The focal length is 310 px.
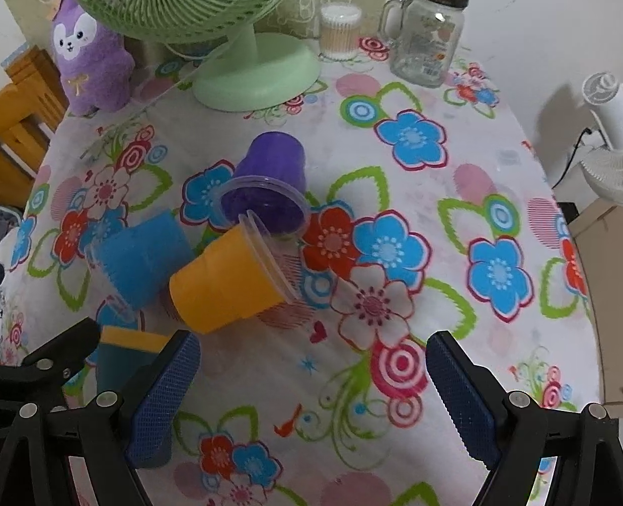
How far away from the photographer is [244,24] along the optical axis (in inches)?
9.22

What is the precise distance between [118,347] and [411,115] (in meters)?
0.385

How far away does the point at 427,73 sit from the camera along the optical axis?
0.332 meters

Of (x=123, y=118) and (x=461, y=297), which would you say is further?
(x=123, y=118)

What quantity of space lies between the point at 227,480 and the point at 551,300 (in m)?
0.351

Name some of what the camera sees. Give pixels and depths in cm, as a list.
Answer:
- purple plush toy [88,57]: 27.9 cm
- cotton-swab jar [340,32]: 34.1 cm
- teal cup [126,359]: 18.7 cm
- orange cup [229,281]: 20.2 cm
- green desk fan [234,2]: 18.8 cm

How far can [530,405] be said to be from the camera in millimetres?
64

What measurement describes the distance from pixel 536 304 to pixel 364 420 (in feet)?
0.662

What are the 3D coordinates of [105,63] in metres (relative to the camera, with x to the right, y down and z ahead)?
(-0.290, -0.265, 0.302)

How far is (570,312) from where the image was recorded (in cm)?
24.1

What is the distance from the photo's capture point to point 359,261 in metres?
0.271

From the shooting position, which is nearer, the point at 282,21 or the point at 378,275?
the point at 378,275

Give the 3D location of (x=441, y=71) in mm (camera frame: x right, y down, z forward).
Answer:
(168, -234, 326)

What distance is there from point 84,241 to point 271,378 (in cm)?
26.1

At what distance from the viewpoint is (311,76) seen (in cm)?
35.9

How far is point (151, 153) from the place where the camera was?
12.96 inches

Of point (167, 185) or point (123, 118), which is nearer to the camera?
point (167, 185)

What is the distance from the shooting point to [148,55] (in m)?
0.393
